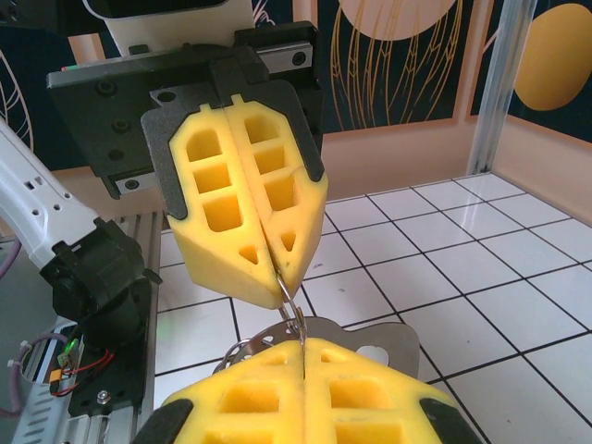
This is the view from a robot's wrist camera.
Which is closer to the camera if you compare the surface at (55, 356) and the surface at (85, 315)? surface at (85, 315)
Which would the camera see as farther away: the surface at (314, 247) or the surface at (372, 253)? surface at (372, 253)
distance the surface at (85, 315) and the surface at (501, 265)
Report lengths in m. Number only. 0.548
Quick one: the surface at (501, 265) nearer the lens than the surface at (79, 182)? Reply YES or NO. YES
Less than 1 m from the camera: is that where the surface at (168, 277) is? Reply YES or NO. YES
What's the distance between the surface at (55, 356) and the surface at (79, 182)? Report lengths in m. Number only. 0.340
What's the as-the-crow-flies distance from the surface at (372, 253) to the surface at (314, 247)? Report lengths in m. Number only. 0.469
